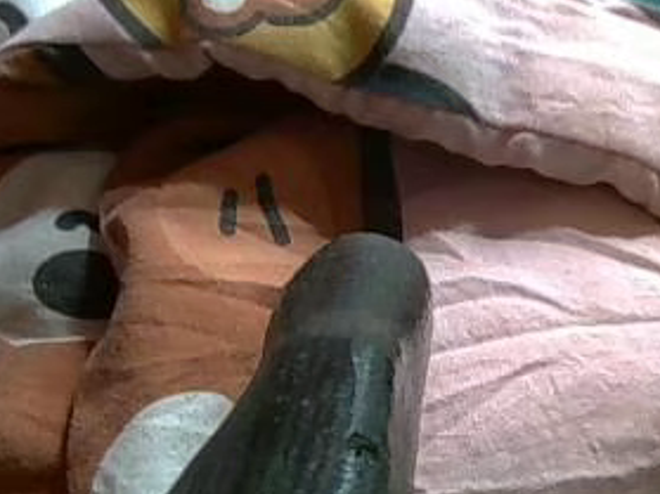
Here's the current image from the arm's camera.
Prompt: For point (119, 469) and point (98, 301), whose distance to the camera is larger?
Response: point (98, 301)

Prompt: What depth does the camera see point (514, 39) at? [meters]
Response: 0.222

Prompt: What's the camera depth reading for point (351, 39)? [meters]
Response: 0.216

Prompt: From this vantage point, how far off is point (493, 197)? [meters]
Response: 0.221

